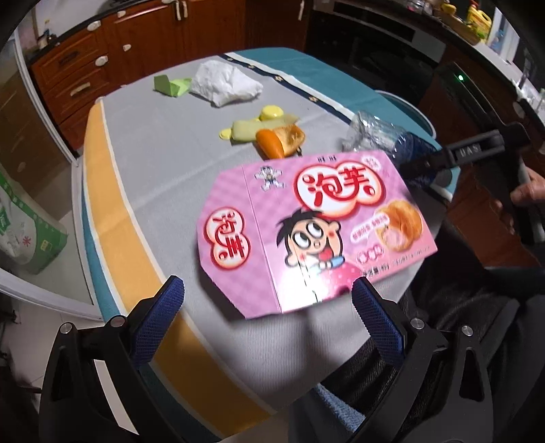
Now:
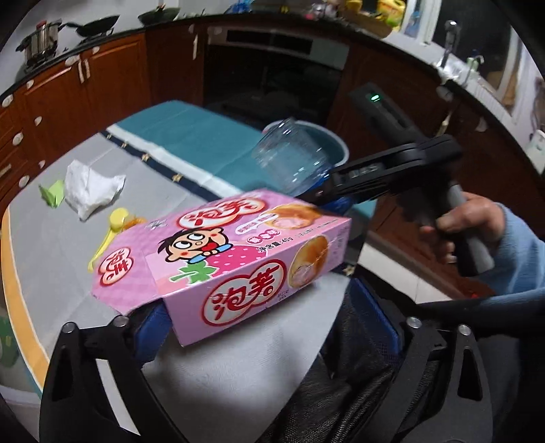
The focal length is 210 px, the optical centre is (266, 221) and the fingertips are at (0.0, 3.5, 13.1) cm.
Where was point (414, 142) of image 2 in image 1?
[497, 128]
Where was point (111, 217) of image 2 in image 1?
[264, 109]
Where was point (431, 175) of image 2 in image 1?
[507, 156]
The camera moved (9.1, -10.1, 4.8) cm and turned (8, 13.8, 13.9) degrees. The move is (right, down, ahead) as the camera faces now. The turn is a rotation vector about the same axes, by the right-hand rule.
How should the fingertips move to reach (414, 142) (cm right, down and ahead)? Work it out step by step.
Same point in image 1: (497, 128)
Lens distortion: too large to triangulate
Depth by eye ~ 13.1 cm
Right of the camera ~ 12.0 cm
Down from the camera ~ -6.5 cm
From the fingertips = (right, down, depth) - fingertips = (12.0, -6.5, 13.1) - (0.0, 3.5, 13.1) = (12.0, -10.0, 0.0) cm
If I closed now, would that point be between the fingertips? no
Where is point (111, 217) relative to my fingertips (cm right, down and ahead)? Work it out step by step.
Same point in image 1: (264, 109)
Lens distortion: too large to triangulate
Depth by eye ~ 21.2 cm
Right of the camera ~ -19.7 cm
Down from the camera ~ -0.5 cm
From the fingertips = (right, down, depth) - fingertips = (-19.7, -0.5, 21.2) - (0.0, 3.5, 13.1) = (-19.7, -4.0, 8.1) cm
If I closed now, would that point be between the fingertips? no
